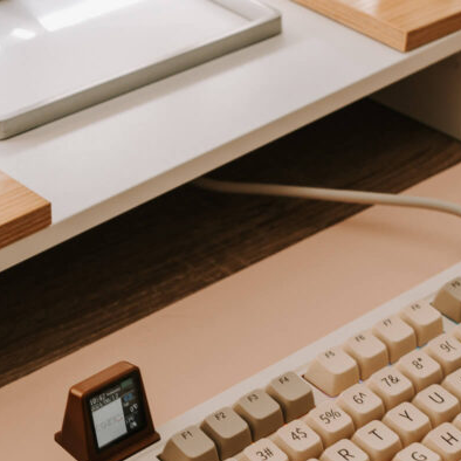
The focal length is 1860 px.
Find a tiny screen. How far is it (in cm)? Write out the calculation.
Pixel: (117, 411)
Edges: (98, 448), (132, 378)
Size in pixels = sqrt((132 - 98)**2 + (448 - 378)**2) = 78 px
Actual size ~ 3.0 cm
Distance = focal length * actual size / size in pixels = 1860 * 3.0 / 78 = 71.5 cm
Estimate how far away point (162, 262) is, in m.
0.873
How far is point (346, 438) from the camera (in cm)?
72.4
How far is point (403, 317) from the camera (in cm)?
77.8
